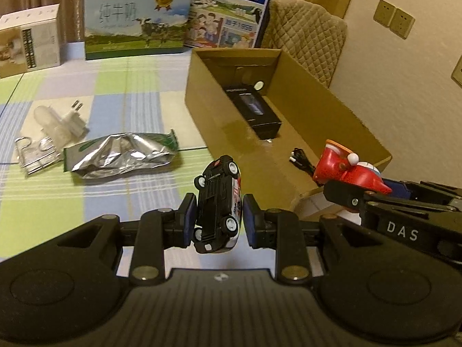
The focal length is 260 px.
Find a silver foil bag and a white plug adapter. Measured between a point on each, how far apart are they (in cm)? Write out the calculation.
Silver foil bag: at (121, 156), depth: about 37.0 cm
White plug adapter: at (71, 121), depth: about 36.5 cm
Difference across the image: about 10.5 cm
Depth difference = 37.0 - 36.5 = 0.5 cm
Distance = sqrt(difference across the image^2 + depth difference^2) = sqrt(10.5^2 + 0.5^2) = 10.5 cm
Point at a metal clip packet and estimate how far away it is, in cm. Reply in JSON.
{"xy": [34, 153], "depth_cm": 33.8}
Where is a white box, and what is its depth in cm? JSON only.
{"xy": [27, 39], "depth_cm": 44.2}
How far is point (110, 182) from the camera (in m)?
0.359
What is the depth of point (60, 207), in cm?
30.5
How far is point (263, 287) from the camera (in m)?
0.056
